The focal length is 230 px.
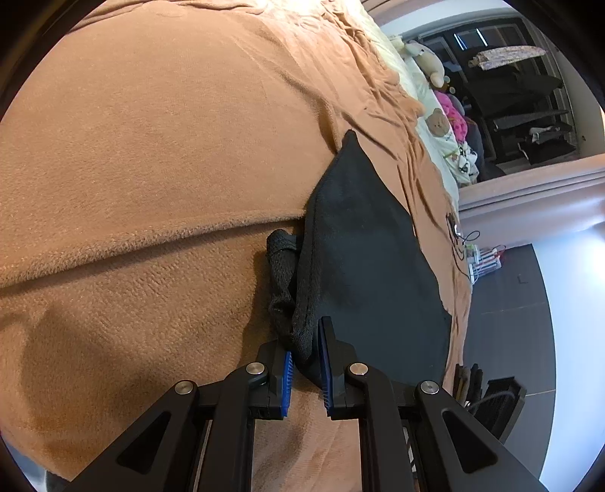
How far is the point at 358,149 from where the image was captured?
254 millimetres

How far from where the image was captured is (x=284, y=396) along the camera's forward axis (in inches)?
2.79

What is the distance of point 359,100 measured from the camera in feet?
1.205

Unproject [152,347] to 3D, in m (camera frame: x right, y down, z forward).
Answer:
(-0.066, 0.037, 0.080)

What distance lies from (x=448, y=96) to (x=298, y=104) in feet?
6.232

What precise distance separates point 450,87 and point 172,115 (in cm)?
223.1

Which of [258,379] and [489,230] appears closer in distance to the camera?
[258,379]

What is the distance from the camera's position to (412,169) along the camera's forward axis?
1.660ft

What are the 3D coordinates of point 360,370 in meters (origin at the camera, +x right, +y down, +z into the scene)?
(0.021, 0.040, 0.077)

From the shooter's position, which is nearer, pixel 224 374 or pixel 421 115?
pixel 224 374

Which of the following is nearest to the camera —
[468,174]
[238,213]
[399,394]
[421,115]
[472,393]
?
[399,394]

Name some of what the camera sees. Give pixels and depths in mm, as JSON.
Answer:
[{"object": "blanket", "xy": [151, 151], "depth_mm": 91}]

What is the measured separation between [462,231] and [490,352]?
0.985 meters

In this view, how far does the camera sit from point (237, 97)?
142 millimetres

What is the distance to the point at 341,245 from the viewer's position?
0.596 ft

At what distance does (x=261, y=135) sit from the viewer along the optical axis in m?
0.155

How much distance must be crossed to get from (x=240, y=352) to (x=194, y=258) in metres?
0.054

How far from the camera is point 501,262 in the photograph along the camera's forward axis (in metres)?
1.506
